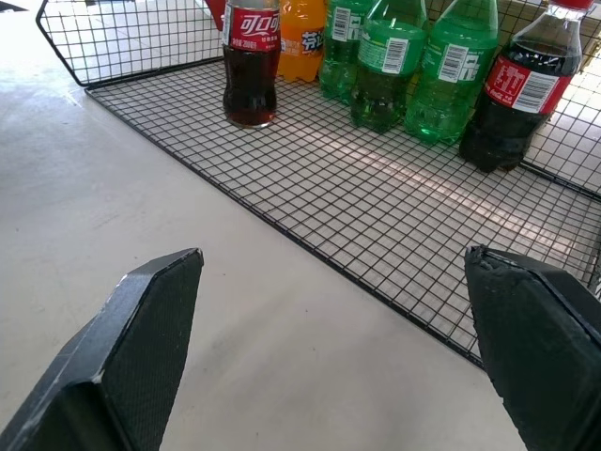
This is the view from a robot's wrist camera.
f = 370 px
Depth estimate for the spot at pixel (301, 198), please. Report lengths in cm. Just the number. 29.7
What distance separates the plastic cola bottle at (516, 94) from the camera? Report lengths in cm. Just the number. 30.3
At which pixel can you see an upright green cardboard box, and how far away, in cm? upright green cardboard box not found
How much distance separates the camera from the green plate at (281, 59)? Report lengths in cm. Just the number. not visible
